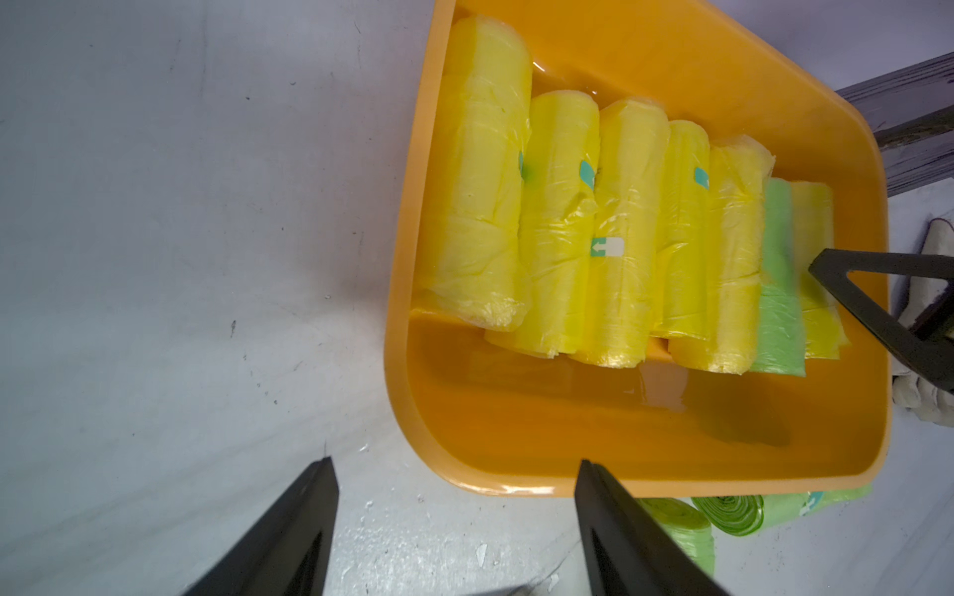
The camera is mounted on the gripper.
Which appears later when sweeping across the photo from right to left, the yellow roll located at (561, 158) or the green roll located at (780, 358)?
the yellow roll

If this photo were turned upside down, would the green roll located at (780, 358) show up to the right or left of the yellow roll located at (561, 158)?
left

